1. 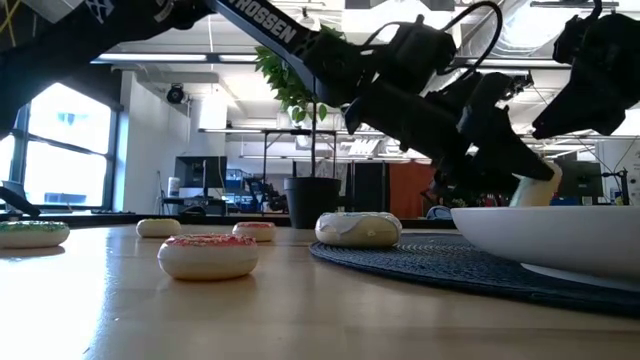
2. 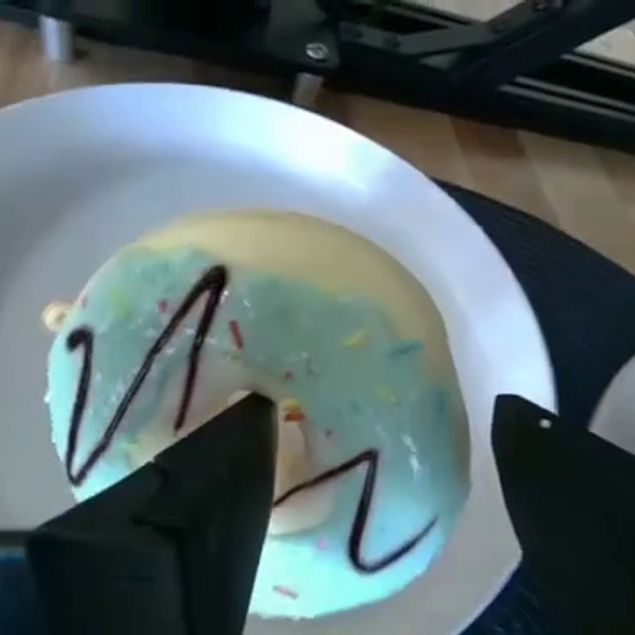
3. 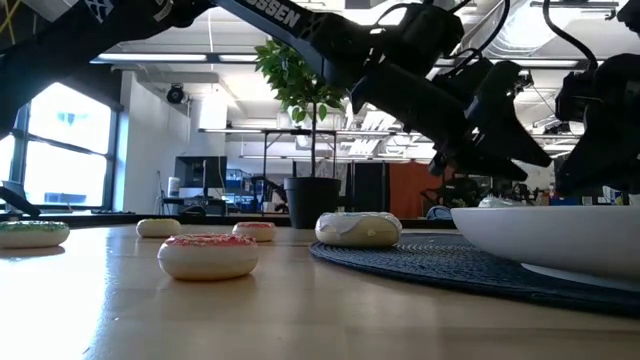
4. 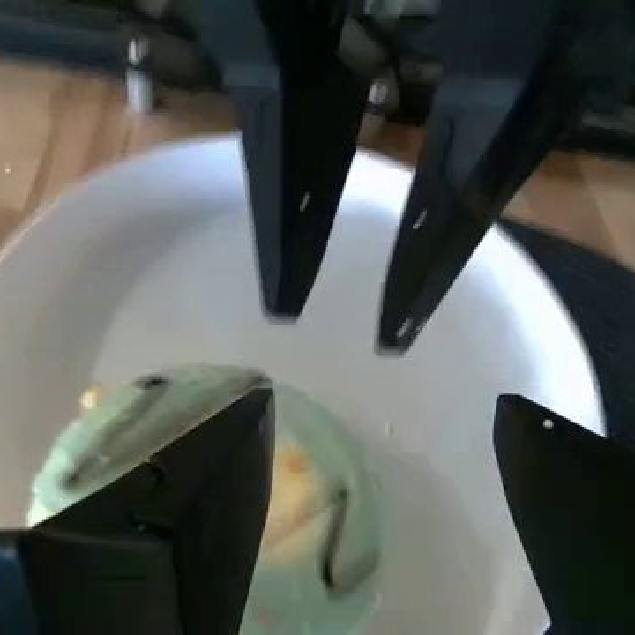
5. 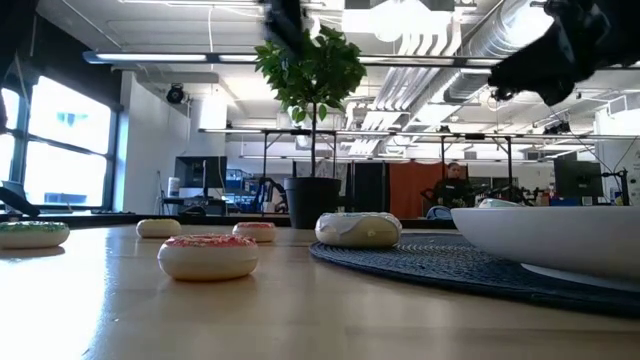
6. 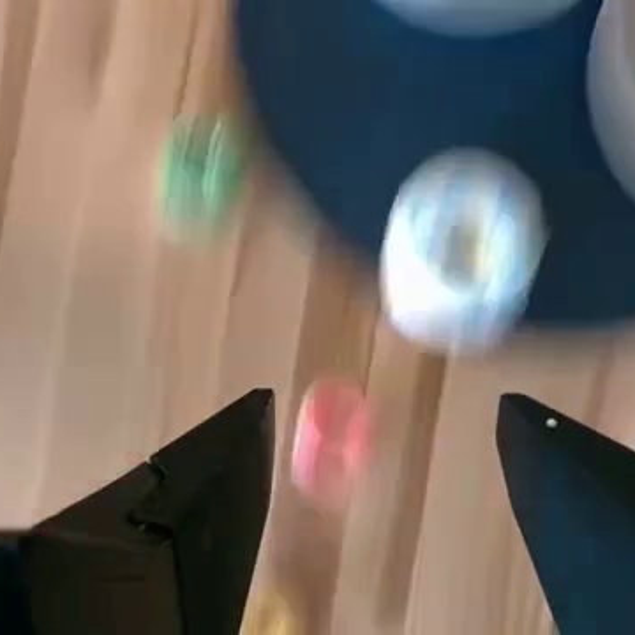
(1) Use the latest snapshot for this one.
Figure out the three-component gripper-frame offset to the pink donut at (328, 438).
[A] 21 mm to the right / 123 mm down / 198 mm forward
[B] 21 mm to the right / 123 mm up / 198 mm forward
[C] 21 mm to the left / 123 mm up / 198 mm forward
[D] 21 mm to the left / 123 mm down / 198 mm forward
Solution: [D] 21 mm to the left / 123 mm down / 198 mm forward
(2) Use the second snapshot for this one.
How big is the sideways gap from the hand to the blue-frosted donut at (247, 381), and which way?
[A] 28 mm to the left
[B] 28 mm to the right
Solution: [A] 28 mm to the left
